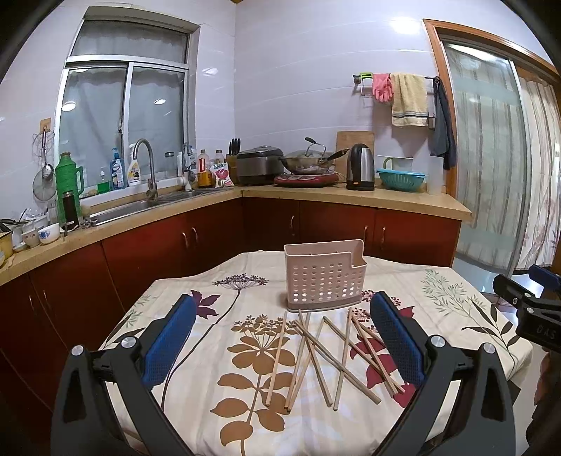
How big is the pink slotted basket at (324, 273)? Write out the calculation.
True size ≈ 15.6 cm
Edge pixels: (324, 242), (328, 309)
Size in pixels = √((328 - 324)² + (309 - 242)²) = 67 px
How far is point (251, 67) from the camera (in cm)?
145.9
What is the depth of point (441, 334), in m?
0.332
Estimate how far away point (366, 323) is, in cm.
41.4
